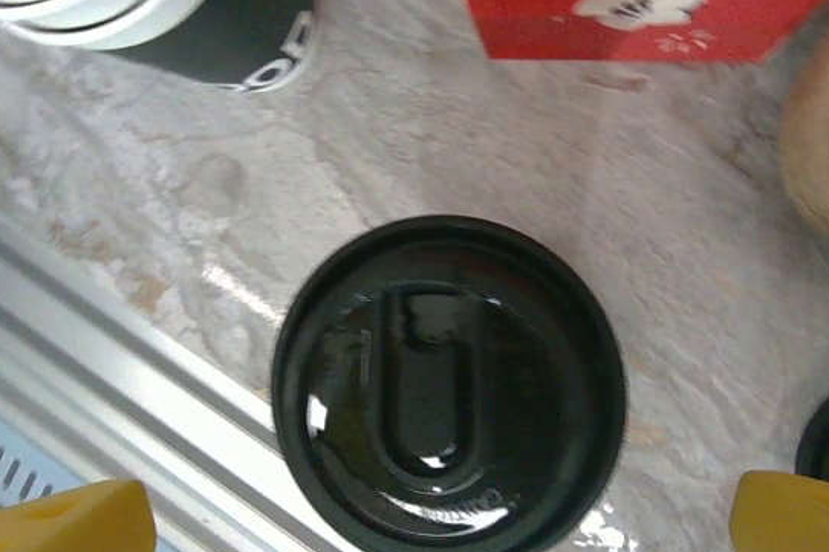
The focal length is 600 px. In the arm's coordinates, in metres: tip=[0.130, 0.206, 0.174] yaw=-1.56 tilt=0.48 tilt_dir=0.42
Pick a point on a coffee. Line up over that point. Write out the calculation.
Coffee: at (447, 389)
Where the gripper would land: (479, 437)
Offset right in the picture ~ -0.007 m
Offset up in the picture ~ 0.011 m
Picture right, in the arm's axes = (cos(yaw), sin(yaw)) = (cos(-1.56), sin(-1.56)) = (0.011, -1.000)
Picture up, in the arm's axes = (-sin(yaw), cos(yaw)) = (1.000, 0.011)
Move = offset right * picture right + offset up * picture up = -0.007 * (0.011, -1.000) + 0.011 * (1.000, 0.011) = (0.011, 0.007) m
Goal = tip + move = (0.130, 0.206) + (0.011, 0.007) = (0.141, 0.213) m
Distance to move = sqrt(0.011**2 + 0.007**2) = 0.013 m
Lined up before moving (within 0.02 m)? 0.013 < 0.02, so yes
